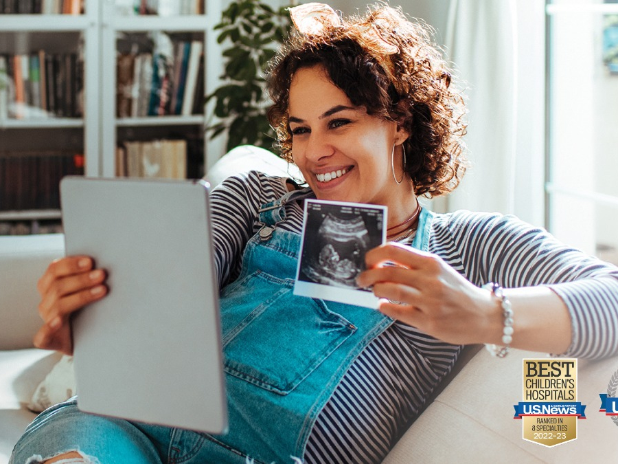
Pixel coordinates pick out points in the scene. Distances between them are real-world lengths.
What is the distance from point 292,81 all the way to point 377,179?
221mm

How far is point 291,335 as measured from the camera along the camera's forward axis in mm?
1173

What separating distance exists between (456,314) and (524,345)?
0.12 meters

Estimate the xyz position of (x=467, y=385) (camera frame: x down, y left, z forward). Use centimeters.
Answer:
(22, -23, 114)

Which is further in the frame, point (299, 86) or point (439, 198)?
point (439, 198)

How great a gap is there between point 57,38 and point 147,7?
1.30 feet

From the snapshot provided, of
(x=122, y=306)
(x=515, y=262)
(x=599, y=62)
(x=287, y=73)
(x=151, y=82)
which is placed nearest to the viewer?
(x=122, y=306)

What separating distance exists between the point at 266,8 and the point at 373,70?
1729 millimetres

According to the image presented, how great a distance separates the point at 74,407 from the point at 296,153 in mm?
528

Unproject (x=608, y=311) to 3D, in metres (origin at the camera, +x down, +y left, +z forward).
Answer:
(0.10, -0.37, 0.96)

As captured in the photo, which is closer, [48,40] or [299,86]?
[299,86]

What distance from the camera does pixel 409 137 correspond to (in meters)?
1.39

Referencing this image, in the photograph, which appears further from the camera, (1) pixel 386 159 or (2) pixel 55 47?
(2) pixel 55 47

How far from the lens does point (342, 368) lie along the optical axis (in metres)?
1.13

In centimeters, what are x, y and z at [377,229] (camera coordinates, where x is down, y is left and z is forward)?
(0, -8, 96)

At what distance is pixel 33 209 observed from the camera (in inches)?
131

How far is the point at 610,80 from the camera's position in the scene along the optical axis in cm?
291

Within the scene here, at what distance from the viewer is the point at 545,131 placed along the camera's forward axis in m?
2.30

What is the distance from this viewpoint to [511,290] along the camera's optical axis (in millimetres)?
939

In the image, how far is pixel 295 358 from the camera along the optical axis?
114 cm

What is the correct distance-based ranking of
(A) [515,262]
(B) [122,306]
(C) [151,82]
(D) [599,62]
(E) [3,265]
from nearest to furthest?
(B) [122,306] < (A) [515,262] < (E) [3,265] < (D) [599,62] < (C) [151,82]

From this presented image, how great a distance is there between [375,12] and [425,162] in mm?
293

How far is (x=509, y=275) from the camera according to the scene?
3.79 ft
